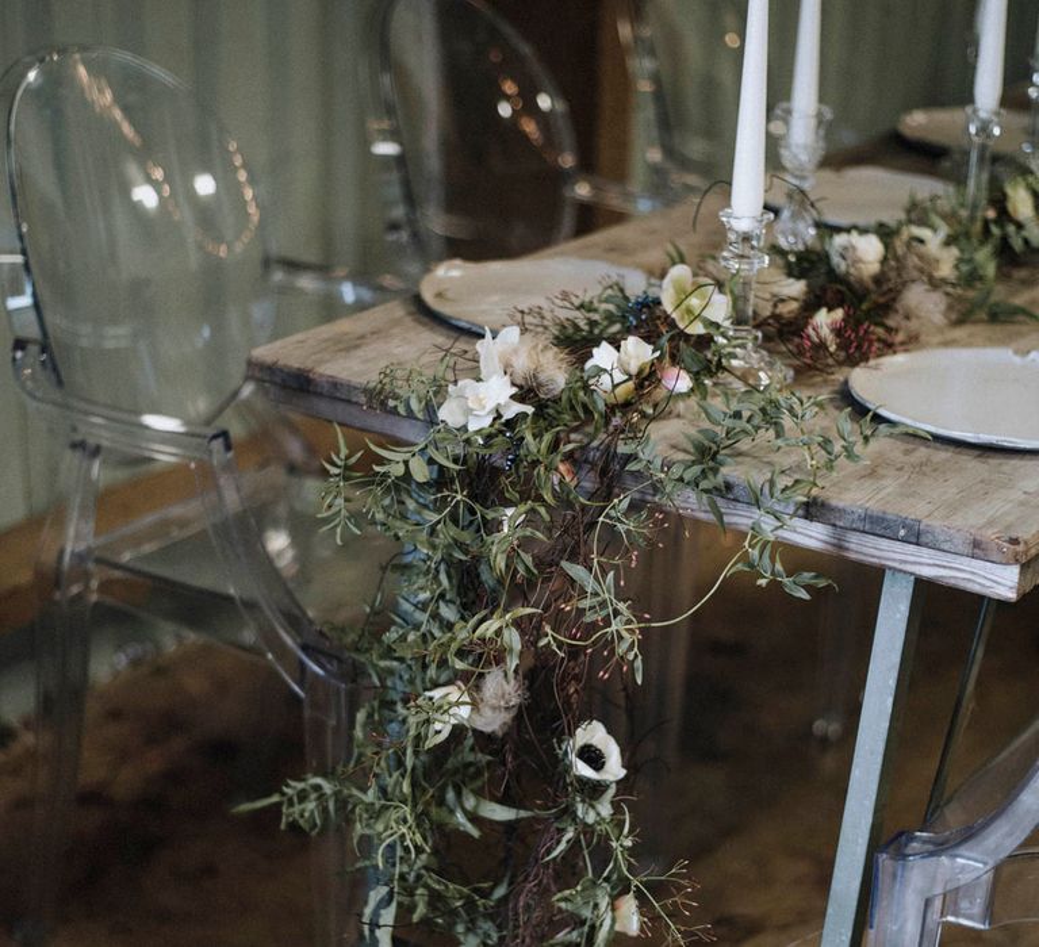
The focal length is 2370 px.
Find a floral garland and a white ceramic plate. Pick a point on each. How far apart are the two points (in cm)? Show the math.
Floral garland: at (543, 609), depth ≈ 242.2 cm
White ceramic plate: at (513, 287), depth ≈ 286.9 cm
Offset in the image plane ≈ 36.6 cm
Depth offset = 286.9 - 242.2 = 44.7 cm
Distance = √(offset in the image plane² + depth offset²) = √(36.6² + 44.7²) = 57.8 cm
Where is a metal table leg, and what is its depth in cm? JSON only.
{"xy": [959, 709], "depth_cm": 278.5}
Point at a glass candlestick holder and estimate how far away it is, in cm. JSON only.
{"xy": [742, 298], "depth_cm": 259.8}
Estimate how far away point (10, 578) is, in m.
3.549
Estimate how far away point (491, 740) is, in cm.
252.9
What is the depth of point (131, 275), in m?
3.083
